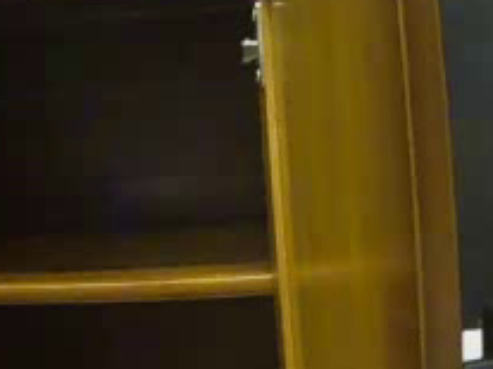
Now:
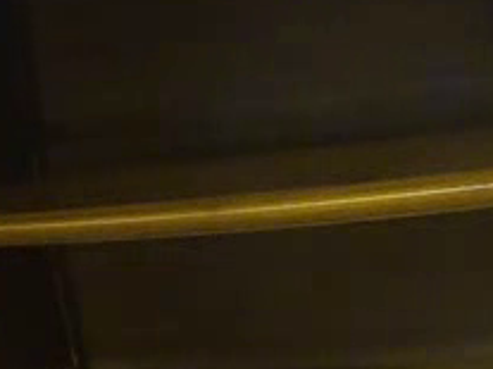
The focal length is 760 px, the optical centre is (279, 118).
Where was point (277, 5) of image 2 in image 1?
[40, 99]
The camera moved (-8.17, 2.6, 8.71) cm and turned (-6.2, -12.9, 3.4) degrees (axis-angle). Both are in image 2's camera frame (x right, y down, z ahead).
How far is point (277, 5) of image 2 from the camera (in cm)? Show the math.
In image 1: (40, 99)
Lens distortion: too large to triangulate
Depth by eye ≈ 79.0 cm
